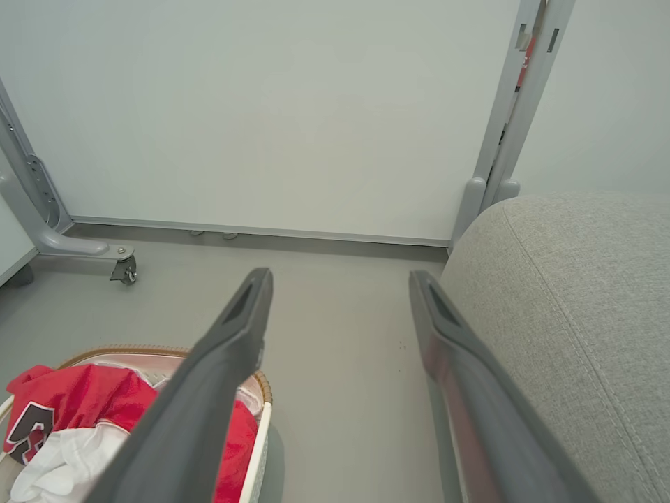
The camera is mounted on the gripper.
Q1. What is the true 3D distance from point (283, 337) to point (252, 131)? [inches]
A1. 15.8 in.

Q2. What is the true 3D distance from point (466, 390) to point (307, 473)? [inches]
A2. 19.5 in.

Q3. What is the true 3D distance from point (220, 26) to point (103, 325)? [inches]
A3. 23.5 in.

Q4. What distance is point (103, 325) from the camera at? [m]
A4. 0.660 m.

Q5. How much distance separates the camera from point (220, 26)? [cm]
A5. 55.7 cm.

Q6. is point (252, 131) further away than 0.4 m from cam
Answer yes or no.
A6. Yes.

